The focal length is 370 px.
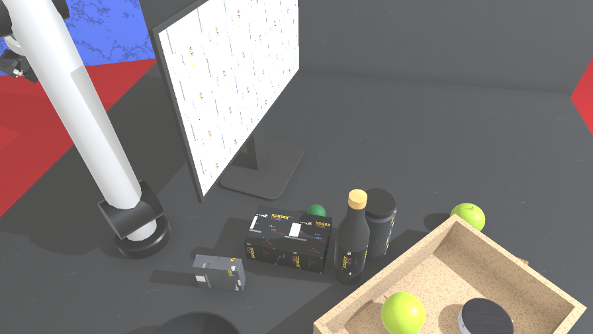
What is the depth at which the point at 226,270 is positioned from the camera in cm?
69.3

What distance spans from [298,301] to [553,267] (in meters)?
0.530

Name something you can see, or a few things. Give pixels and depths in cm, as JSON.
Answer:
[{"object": "jar", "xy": [379, 221], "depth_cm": 69.6}, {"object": "bottle", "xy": [351, 240], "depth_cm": 65.1}, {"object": "box", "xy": [289, 238], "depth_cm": 76.1}]

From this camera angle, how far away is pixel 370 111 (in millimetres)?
1193

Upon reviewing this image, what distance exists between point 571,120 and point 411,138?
0.507 meters

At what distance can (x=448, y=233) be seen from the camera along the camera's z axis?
2.574 ft

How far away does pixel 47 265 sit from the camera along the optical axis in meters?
0.796

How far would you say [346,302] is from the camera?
64.2cm

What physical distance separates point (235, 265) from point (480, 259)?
49.3cm

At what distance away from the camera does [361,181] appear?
3.157 feet

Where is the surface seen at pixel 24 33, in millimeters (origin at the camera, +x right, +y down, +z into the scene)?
(-373, -183, 511)

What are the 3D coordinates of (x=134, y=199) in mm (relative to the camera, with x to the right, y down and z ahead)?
(-318, 64, 734)

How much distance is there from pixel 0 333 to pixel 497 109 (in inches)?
54.15

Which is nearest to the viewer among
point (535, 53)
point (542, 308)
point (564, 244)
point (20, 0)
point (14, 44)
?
point (20, 0)

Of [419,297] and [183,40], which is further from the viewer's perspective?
[419,297]

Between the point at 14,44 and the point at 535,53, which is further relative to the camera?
the point at 535,53

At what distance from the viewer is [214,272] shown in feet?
2.306

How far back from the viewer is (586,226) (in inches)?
33.18
